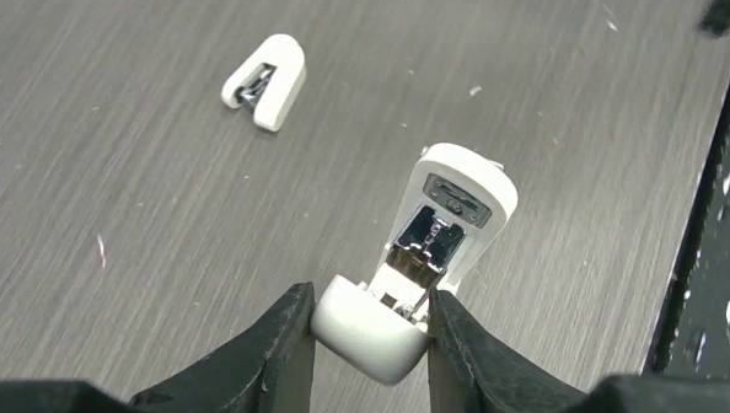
Q1. The spot at pixel 520,203 is further than the stapler at 446,219 by how much?
A1. roughly 23.8 cm

Q2. What distance is there between the spot at pixel 412,103 and the stapler at 446,219?
A2. roughly 27.6 cm

Q3. Straight-line distance, the spot at pixel 696,1 to the spot at pixel 359,172?
A3. roughly 30.6 cm

Q4. What distance is the spot at pixel 696,1 from the camera at?
A4. roughly 42.4 cm

Q5. Say the depth of the spot at pixel 359,172.
A5. roughly 38.9 cm

Q6. I want to know how far the spot at pixel 412,103 is from the camera.
A6. roughly 40.4 cm

Q7. Distance of the spot at pixel 526,124 from the lens?
A7. roughly 39.6 cm

